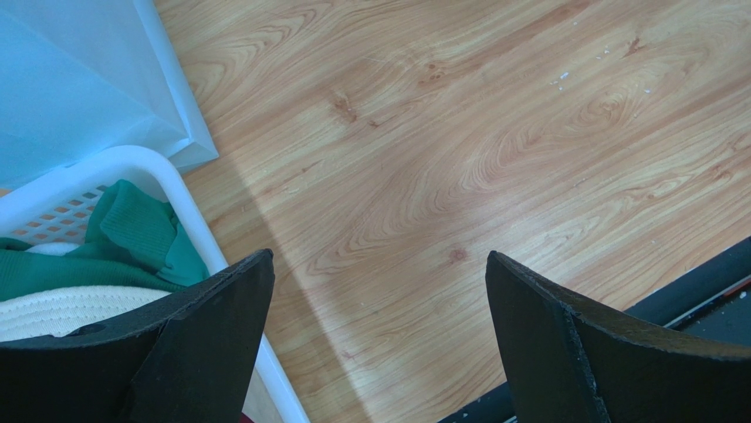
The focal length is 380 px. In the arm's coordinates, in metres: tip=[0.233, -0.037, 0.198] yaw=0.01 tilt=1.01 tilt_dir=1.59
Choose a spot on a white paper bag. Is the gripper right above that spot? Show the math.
White paper bag: at (95, 90)
Spot straight below the gripper: (384, 264)
Gap right in the picture ≈ -0.152 m
Gap up in the picture ≈ 0.091 m
Picture right, in the arm's axes = (cos(yaw), sin(yaw)) = (cos(0.01), sin(0.01)) = (1.000, 0.010)
Picture up, in the arm's axes = (-sin(yaw), cos(yaw)) = (-0.010, 1.000)
Move = gap right * picture right + gap up * picture up = -0.152 * (1.000, 0.010) + 0.091 * (-0.010, 1.000) = (-0.153, 0.089) m
New position = tip + move = (0.233, -0.037) + (-0.153, 0.089) = (0.080, 0.052) m
Distance to move = sqrt((-0.153)^2 + 0.089^2) = 0.177 m
Lined up (within 0.02 m)? 0.177 >= 0.02, so no
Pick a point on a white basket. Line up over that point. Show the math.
White basket: at (45, 209)
Spot straight below the gripper: (384, 264)
Gap right in the picture ≈ -0.221 m
Gap up in the picture ≈ 0.034 m
Picture right, in the arm's axes = (cos(yaw), sin(yaw)) = (cos(0.01), sin(0.01)) = (1.000, 0.010)
Picture up, in the arm's axes = (-sin(yaw), cos(yaw)) = (-0.010, 1.000)
Move = gap right * picture right + gap up * picture up = -0.221 * (1.000, 0.010) + 0.034 * (-0.010, 1.000) = (-0.221, 0.032) m
New position = tip + move = (0.233, -0.037) + (-0.221, 0.032) = (0.012, -0.005) m
Distance to move = sqrt((-0.221)^2 + 0.032^2) = 0.223 m
Lined up already (within 0.02 m)? 0.223 >= 0.02, so no
